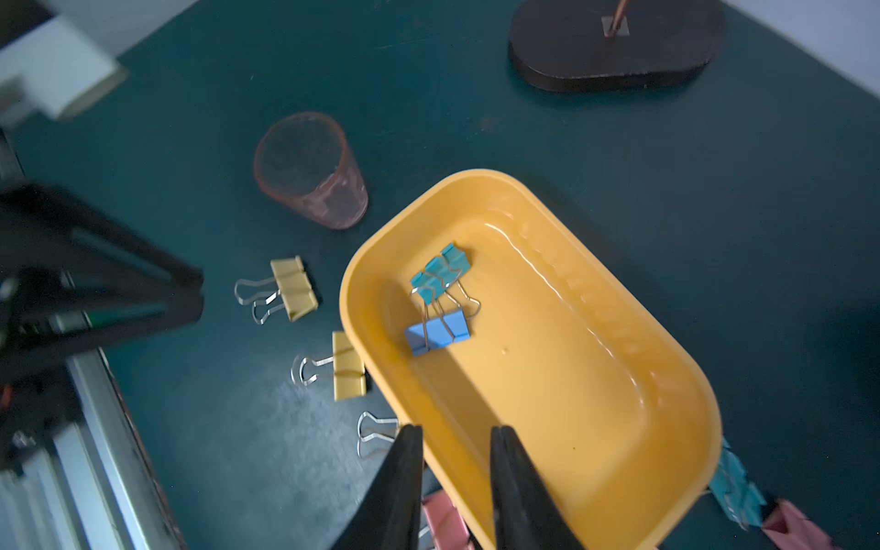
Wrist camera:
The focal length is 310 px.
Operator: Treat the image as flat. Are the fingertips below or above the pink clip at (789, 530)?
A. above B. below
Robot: A
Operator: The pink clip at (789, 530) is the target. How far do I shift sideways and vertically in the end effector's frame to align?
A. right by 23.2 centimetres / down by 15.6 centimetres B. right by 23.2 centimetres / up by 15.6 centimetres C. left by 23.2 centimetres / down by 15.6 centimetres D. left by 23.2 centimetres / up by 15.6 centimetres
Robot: A
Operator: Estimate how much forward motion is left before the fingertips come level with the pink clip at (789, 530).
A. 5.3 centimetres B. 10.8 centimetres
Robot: A
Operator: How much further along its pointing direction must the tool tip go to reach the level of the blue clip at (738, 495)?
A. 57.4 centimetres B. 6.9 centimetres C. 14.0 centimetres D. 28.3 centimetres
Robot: B
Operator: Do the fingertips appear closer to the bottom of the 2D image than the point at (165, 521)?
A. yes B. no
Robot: B
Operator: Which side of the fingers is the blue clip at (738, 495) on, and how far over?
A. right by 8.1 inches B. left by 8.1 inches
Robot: A
